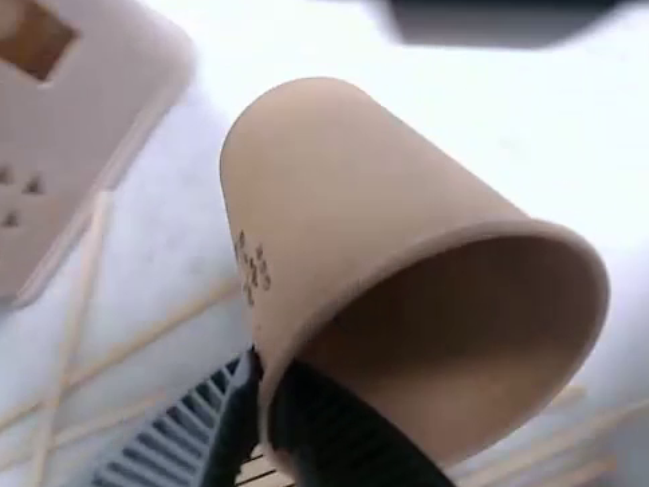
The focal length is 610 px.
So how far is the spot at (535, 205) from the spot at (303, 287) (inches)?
4

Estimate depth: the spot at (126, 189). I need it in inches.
9

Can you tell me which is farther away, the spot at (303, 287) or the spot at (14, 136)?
spot at (14, 136)

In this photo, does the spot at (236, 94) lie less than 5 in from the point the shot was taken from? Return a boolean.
false

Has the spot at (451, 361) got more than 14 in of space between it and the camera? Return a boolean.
false

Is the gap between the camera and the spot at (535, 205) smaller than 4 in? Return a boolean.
false

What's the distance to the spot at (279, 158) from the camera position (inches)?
6

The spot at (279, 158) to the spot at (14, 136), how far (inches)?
5

